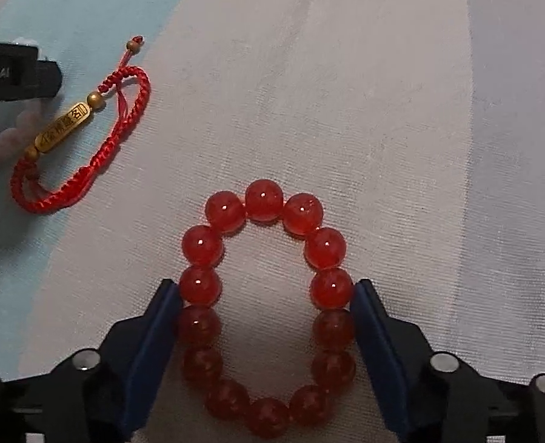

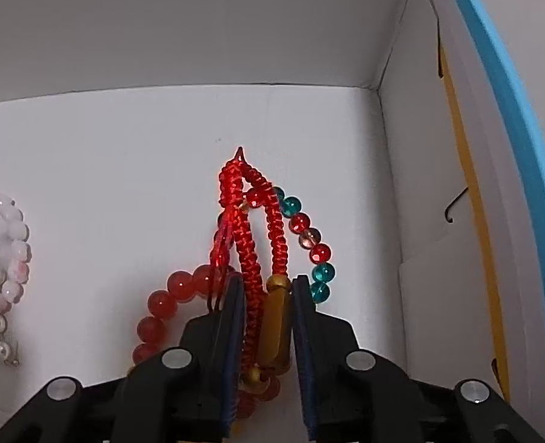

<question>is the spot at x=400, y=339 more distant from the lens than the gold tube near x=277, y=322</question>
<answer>yes</answer>
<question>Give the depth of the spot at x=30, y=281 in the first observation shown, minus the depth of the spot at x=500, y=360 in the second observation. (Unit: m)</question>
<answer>0.04</answer>
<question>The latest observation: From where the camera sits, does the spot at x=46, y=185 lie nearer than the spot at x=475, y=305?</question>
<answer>no</answer>
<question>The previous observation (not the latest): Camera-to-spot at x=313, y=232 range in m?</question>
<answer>0.12</answer>
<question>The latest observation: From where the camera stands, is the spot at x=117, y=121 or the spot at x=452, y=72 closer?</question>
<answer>spot at x=452, y=72</answer>
